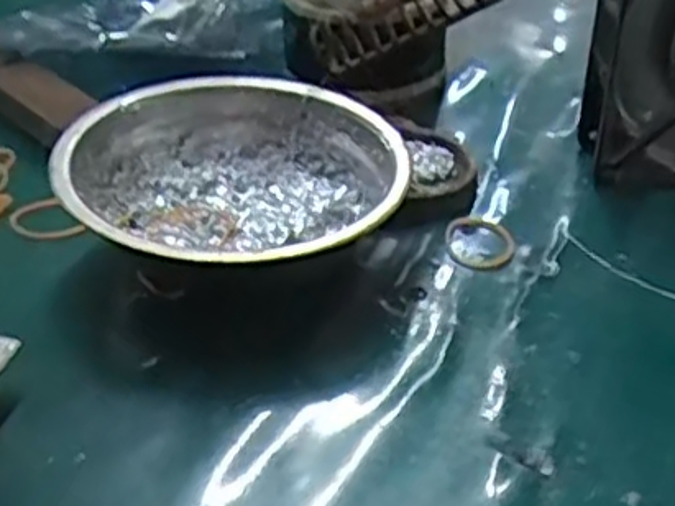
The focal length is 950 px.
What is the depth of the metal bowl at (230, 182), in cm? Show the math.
Opposite edges: (48, 168), (410, 168)
Actual size ≈ 13.9 cm
Size in pixels = 410 - 48 = 362 px
Distance = focal length * actual size / size in pixels = 950 * 13.9 / 362 = 36.5 cm
